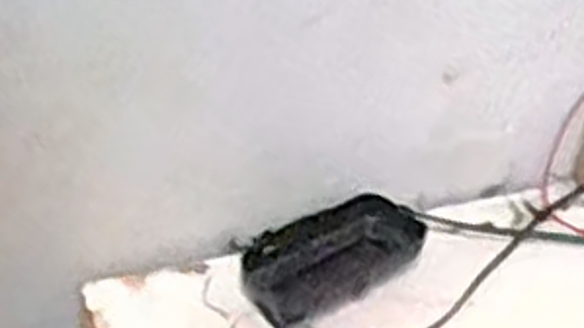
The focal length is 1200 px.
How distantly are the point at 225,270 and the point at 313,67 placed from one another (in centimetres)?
12.1

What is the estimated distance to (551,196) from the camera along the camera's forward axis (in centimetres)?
73.4

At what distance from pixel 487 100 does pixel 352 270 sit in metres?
0.132

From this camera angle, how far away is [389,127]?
698 millimetres

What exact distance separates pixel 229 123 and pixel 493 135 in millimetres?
165

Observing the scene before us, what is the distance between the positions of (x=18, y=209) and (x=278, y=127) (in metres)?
0.151

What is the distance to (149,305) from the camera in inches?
24.64

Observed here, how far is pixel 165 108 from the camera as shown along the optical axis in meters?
0.634

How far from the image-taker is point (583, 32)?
2.307 ft

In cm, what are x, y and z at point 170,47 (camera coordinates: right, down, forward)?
(-6.2, -5.9, 61.2)

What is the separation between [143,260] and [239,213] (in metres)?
0.062

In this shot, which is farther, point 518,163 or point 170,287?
point 518,163

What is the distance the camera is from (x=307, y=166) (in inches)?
27.40

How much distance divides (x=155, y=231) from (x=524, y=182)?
22.9 centimetres

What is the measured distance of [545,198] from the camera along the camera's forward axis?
731mm

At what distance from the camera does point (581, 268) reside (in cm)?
68.2

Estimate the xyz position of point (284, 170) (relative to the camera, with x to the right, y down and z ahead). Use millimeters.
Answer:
(-5, 4, 692)

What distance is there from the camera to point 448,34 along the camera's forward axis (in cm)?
67.6

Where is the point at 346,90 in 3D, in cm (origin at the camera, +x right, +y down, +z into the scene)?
(3.1, -4.1, 67.5)

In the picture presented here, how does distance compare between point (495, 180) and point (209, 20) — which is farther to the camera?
point (495, 180)
